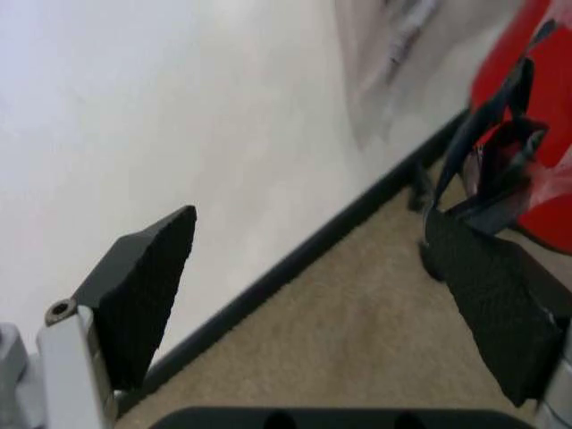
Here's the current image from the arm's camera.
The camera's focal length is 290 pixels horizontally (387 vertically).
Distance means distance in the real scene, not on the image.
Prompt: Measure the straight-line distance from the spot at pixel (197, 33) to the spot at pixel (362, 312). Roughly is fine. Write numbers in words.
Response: Three hundred eighty-eight millimetres.

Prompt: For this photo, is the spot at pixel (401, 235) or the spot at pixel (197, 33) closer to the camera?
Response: The spot at pixel (197, 33).

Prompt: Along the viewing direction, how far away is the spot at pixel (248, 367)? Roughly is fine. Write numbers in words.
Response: Five hundred ten millimetres.

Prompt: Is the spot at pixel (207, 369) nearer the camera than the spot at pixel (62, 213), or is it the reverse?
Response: The spot at pixel (62, 213).

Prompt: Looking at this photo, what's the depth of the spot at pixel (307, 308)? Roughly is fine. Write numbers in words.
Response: Five hundred nineteen millimetres.

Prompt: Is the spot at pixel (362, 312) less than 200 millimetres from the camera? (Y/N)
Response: N.

